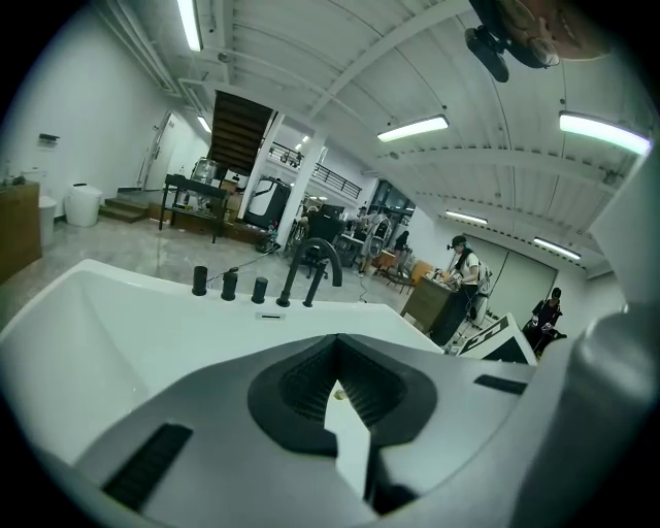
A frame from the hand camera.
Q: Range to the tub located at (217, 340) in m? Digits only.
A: 0.42
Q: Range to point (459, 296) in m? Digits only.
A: 1.61
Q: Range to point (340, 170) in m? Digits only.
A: 5.57
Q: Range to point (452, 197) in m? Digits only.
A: 3.29
